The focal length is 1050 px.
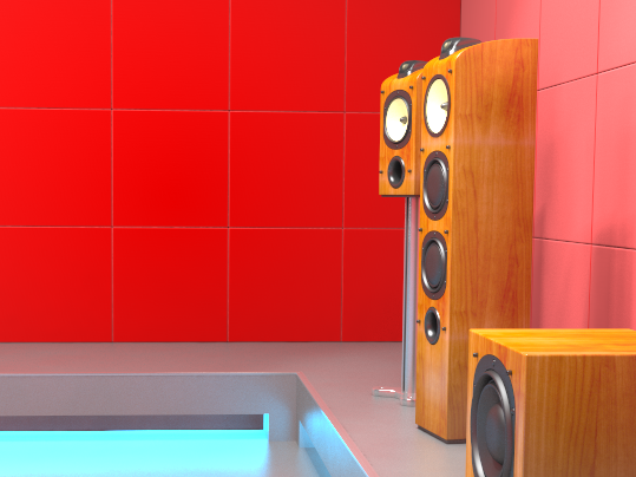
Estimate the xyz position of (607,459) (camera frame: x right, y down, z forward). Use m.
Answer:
(0.52, 0.40, 1.91)

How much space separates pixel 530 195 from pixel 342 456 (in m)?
0.84

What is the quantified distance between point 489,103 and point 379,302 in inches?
79.5

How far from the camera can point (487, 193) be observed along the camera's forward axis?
272cm

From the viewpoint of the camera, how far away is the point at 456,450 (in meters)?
2.65

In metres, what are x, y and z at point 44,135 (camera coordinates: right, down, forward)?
(-1.16, -0.44, 4.39)

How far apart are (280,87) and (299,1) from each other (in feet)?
1.22

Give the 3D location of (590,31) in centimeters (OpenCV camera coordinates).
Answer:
(81, -61, 320)

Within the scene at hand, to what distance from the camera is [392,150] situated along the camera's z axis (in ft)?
10.8

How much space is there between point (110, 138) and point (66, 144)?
0.19 metres

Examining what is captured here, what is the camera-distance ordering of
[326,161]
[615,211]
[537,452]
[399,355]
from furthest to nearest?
1. [326,161]
2. [399,355]
3. [615,211]
4. [537,452]

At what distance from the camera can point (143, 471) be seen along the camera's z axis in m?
3.31

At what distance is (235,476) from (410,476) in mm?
1027

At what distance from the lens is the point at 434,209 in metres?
2.80

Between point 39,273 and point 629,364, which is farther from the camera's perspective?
point 39,273

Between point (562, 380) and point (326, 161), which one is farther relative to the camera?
point (326, 161)

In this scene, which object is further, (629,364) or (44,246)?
(44,246)

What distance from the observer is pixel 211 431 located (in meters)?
3.90

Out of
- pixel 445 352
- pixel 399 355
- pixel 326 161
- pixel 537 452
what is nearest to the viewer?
pixel 537 452

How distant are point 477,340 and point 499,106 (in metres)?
0.78

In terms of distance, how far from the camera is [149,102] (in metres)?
4.45

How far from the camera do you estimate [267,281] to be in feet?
14.9

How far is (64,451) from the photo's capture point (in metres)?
3.54
